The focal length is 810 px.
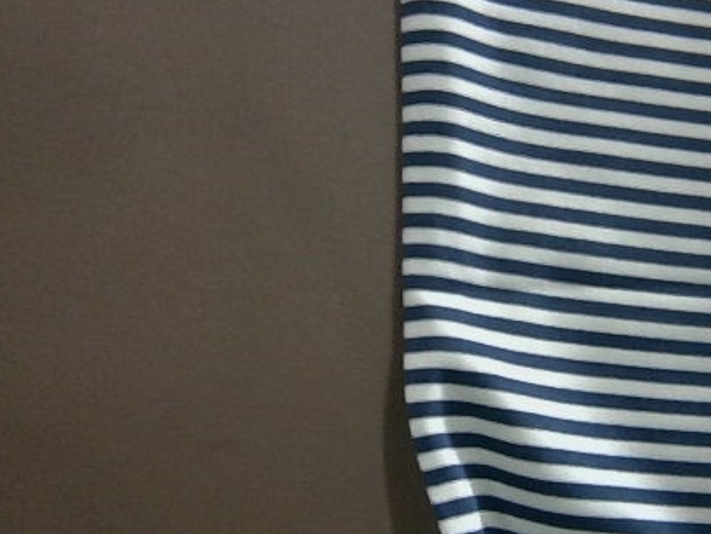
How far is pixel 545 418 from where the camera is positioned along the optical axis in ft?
0.53

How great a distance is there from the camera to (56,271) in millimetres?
165

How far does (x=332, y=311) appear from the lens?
165 mm

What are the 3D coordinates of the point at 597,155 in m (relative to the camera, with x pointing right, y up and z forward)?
(0.052, 0.024, 0.169)

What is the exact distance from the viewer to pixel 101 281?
16.5cm

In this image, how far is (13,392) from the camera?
0.16 metres

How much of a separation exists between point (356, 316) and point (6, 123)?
7.9 cm

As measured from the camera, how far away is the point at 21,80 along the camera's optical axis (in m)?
0.17

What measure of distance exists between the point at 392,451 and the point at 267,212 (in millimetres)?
55

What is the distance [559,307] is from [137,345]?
0.09 metres

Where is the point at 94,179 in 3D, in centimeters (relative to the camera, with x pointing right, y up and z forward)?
(-5.2, 1.7, 16.7)

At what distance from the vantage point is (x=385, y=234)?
16.7cm

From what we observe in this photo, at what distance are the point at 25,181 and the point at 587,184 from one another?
0.11 m

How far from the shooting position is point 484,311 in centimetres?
16.5

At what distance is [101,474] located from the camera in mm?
161

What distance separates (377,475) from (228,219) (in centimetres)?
6.0

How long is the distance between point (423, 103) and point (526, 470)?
0.257ft

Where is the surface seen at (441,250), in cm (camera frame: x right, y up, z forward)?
(1.8, 0.3, 16.5)
